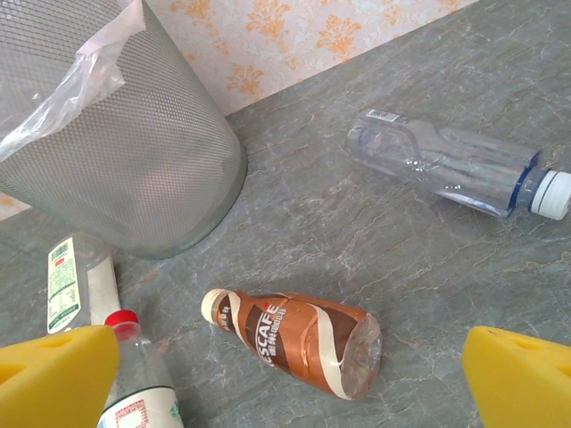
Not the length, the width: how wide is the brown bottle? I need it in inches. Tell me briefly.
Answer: 2.1 inches
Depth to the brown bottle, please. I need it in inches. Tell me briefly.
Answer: Roughly 8.7 inches from the viewpoint.
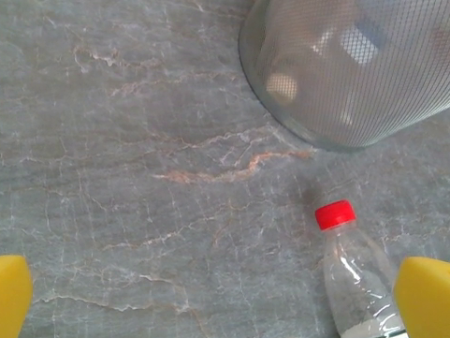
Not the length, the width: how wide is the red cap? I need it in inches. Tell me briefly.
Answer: 0.7 inches
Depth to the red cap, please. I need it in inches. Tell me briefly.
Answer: Roughly 12.1 inches from the viewpoint.
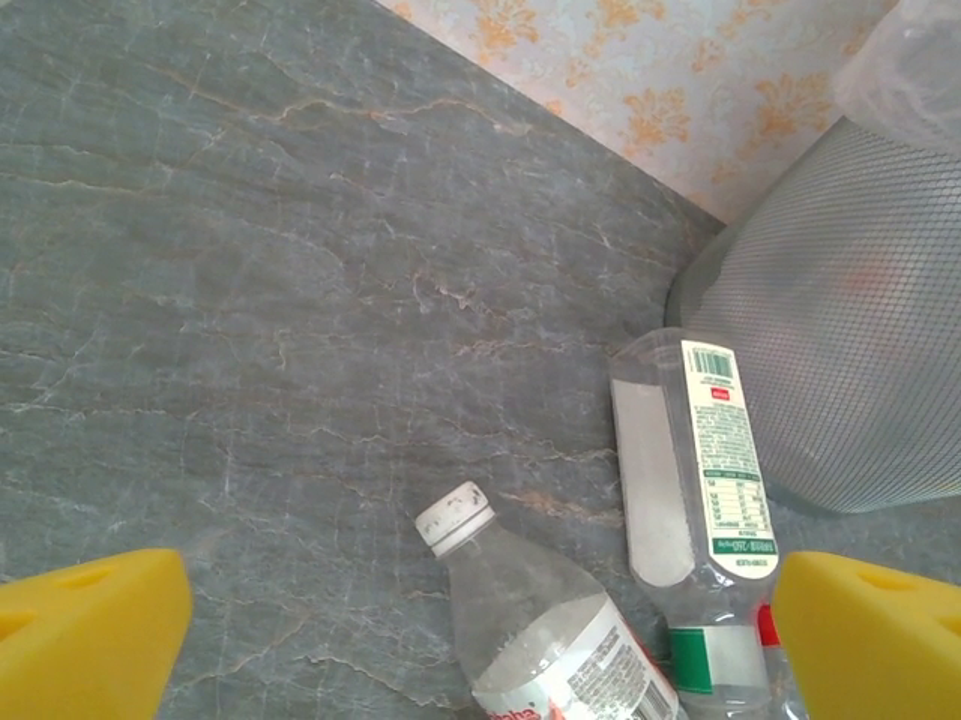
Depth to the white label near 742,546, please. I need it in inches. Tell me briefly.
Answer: Roughly 10.6 inches from the viewpoint.
